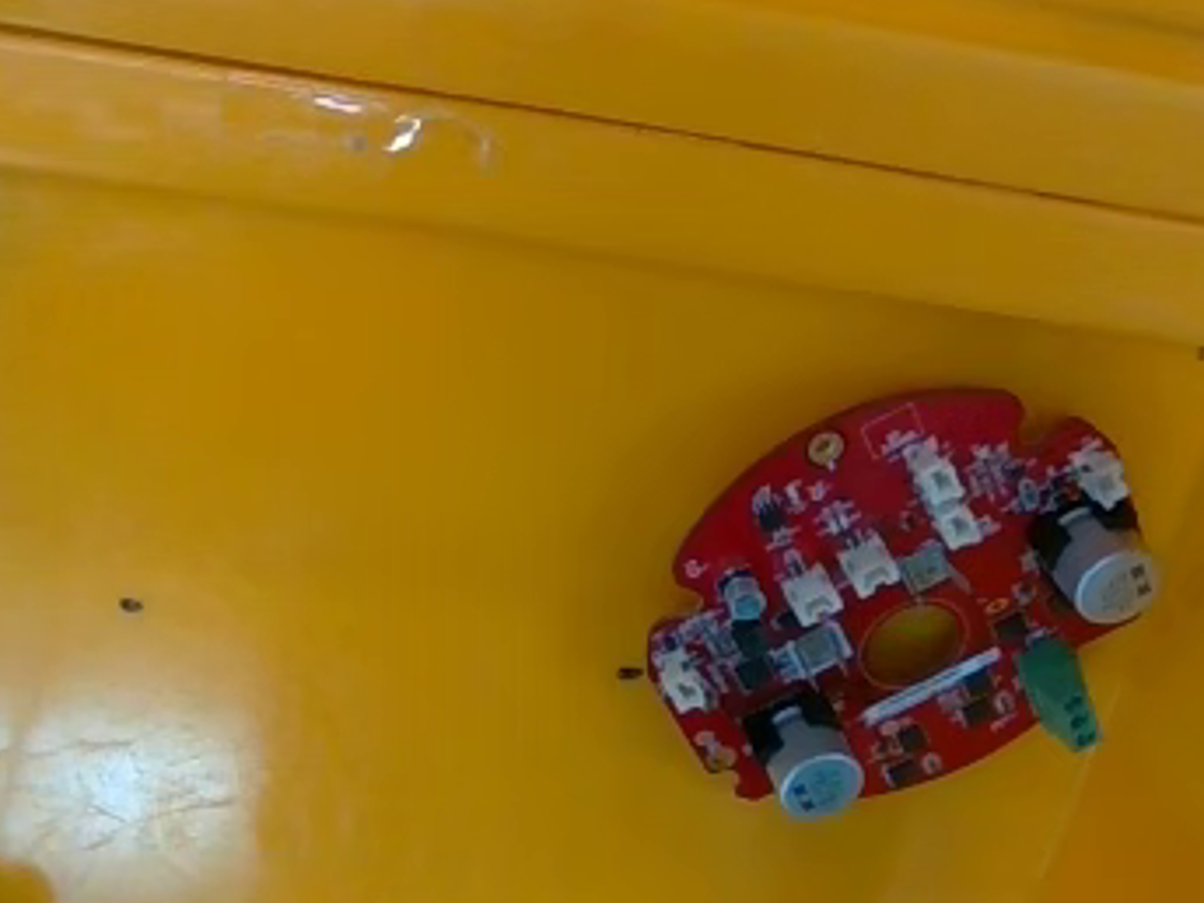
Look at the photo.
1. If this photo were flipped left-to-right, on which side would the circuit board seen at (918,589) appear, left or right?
left
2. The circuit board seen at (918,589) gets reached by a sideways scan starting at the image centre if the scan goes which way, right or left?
right
